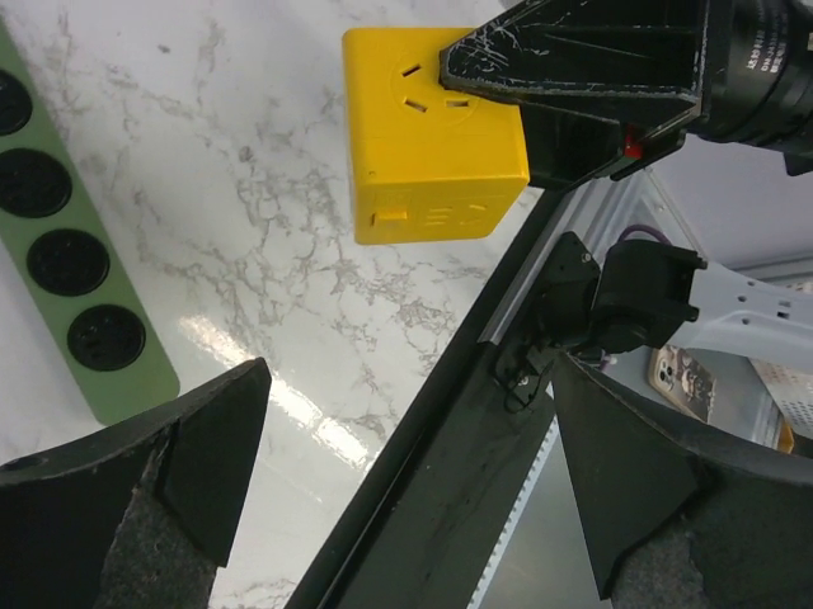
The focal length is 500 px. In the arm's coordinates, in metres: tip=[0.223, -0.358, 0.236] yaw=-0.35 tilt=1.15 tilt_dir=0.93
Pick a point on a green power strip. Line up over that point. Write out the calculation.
Green power strip: pixel (52, 231)
Going straight down, the gripper lands at: (229, 386)
Gap right in the picture ≈ -0.105 m
Gap up in the picture ≈ 0.079 m
Picture right, in the arm's axes = (cos(yaw), sin(yaw)) = (cos(-0.35), sin(-0.35)) = (0.939, -0.343)
Picture up, in the arm's axes = (-sin(yaw), cos(yaw)) = (0.343, 0.939)
Move = gap right × picture right + gap up × picture up = -0.105 × (0.939, -0.343) + 0.079 × (0.343, 0.939) = (-0.071, 0.110) m
Target = tip + move = (0.223, -0.358) + (-0.071, 0.110) = (0.152, -0.248) m
Distance to move = √((-0.071)² + 0.110²) = 0.131 m
Lined up already (within 0.02 m)? 0.131 ≥ 0.02, so no
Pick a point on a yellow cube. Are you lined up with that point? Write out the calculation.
Yellow cube: pixel (438, 157)
Going straight down, the gripper lands at: (229, 386)
Gap right in the picture ≈ 0.008 m
Gap up in the picture ≈ 0.069 m
Picture right, in the arm's axes = (cos(yaw), sin(yaw)) = (cos(-0.35), sin(-0.35)) = (0.939, -0.343)
Picture up, in the arm's axes = (-sin(yaw), cos(yaw)) = (0.343, 0.939)
Move = gap right × picture right + gap up × picture up = 0.008 × (0.939, -0.343) + 0.069 × (0.343, 0.939) = (0.031, 0.062) m
Target = tip + move = (0.223, -0.358) + (0.031, 0.062) = (0.254, -0.296) m
Distance to move = √(0.031² + 0.062²) = 0.069 m
Lined up (within 0.02 m)? 0.069 ≥ 0.02, so no
